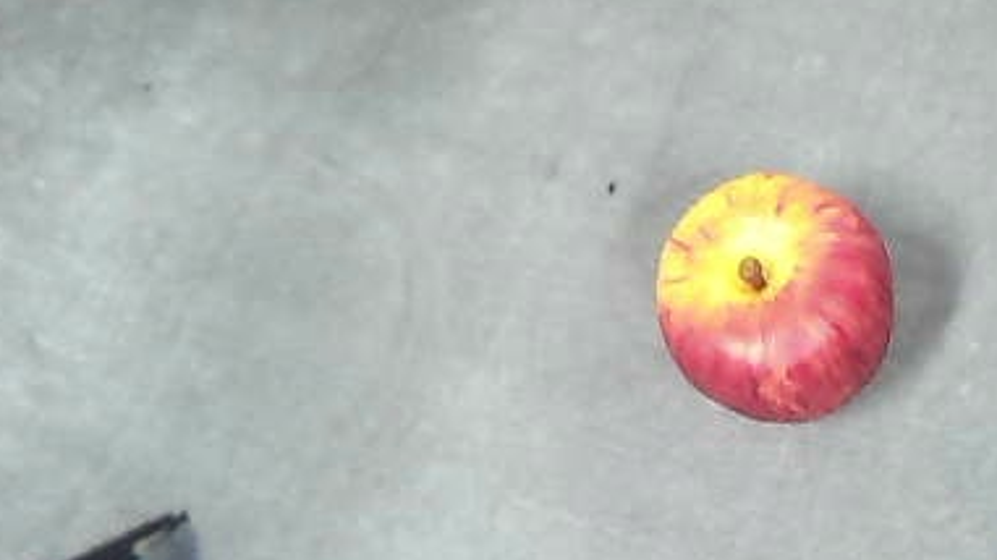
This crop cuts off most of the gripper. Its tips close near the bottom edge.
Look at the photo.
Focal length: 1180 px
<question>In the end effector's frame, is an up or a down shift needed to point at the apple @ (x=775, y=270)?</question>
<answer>down</answer>
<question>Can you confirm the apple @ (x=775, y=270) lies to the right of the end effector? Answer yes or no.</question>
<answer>yes</answer>
